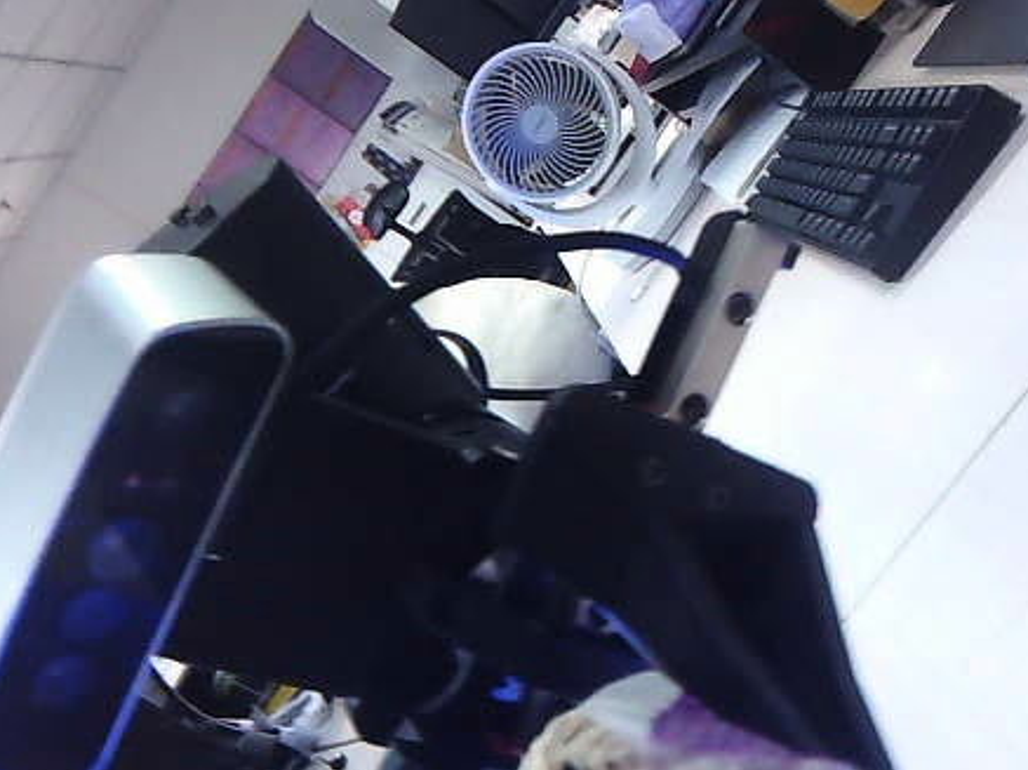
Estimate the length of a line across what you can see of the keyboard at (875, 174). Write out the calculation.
Actual size: about 12.7 cm
Opposite edges: (835, 251), (922, 87)
Size in the image = sqrt((922 - 835)^2 + (251 - 87)^2) = 186 px
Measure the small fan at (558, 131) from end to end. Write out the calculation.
Actual size: about 21.2 cm
Opposite edges: (515, 201), (604, 60)
Size in the image = sqrt((604 - 515)^2 + (201 - 60)^2) = 167 px
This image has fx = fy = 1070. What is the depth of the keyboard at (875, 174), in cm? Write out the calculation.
Depth = focal length * actual size / size in the image = 1070 * 12.7 / 186 = 73.1 cm
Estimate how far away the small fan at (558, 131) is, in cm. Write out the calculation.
Depth = focal length * actual size / size in the image = 1070 * 21.2 / 167 = 135.8 cm
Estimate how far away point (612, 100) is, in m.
1.386
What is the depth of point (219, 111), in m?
5.477
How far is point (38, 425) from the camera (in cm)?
14.1
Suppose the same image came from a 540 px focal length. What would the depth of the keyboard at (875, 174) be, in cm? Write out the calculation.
Depth = focal length * actual size / size in the image = 540 * 12.7 / 186 = 36.9 cm
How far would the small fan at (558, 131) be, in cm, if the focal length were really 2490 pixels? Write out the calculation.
Depth = focal length * actual size / size in the image = 2490 * 21.2 / 167 = 316.1 cm
